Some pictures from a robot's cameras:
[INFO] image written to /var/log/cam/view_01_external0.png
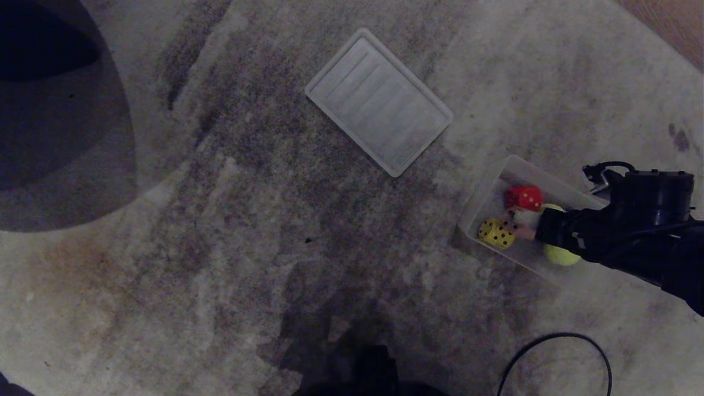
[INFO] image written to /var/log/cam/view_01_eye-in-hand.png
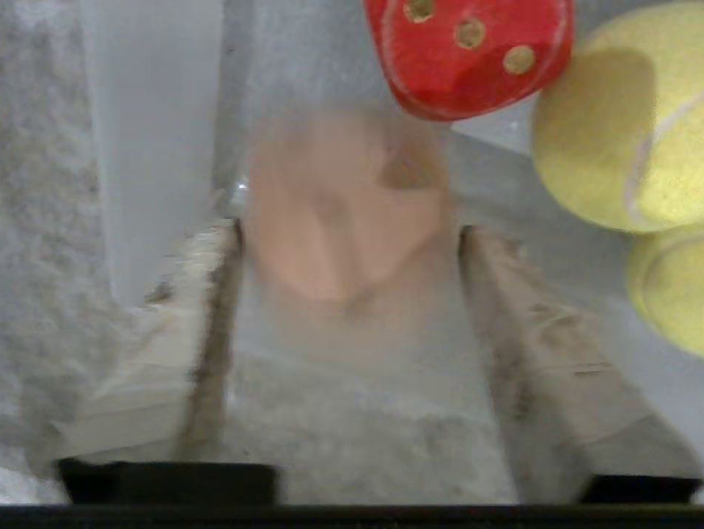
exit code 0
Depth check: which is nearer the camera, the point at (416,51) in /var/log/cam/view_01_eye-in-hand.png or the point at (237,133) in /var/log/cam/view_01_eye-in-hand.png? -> The point at (416,51) in /var/log/cam/view_01_eye-in-hand.png.
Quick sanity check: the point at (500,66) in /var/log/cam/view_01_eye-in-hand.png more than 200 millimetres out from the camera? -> No.
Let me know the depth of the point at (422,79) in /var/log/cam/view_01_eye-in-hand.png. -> 125 millimetres.
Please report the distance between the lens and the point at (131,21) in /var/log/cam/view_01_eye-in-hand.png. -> 181 millimetres.
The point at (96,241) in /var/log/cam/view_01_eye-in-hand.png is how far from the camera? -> 260 millimetres.
